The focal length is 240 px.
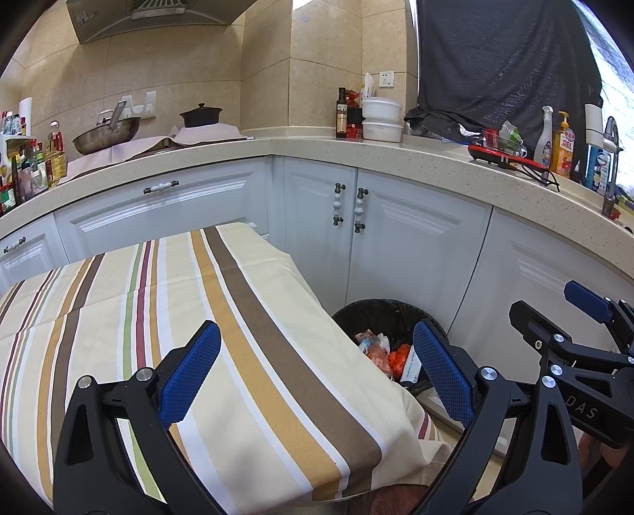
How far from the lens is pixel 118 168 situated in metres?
0.48

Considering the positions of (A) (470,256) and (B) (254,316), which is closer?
(B) (254,316)

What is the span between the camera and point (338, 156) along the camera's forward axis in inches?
22.61

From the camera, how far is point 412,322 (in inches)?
21.38

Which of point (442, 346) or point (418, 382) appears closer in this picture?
point (442, 346)

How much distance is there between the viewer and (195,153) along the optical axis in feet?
2.06

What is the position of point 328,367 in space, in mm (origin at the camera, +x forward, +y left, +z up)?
(213, -10, -104)

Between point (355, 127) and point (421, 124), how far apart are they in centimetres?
29.6

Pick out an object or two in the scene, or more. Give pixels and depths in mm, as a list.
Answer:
- striped cloth (159, 309): 265 mm
- bin (380, 313): 574 mm

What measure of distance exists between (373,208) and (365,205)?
0.03 m

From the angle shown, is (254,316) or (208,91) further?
(208,91)

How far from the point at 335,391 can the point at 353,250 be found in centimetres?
51.1

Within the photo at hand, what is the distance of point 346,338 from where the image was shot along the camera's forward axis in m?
0.25

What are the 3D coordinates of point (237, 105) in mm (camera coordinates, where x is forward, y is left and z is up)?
(1124, 447, 839)

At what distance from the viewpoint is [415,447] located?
0.14 meters

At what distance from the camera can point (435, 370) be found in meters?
0.08

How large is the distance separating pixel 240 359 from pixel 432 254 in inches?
17.14

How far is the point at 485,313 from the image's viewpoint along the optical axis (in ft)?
1.36
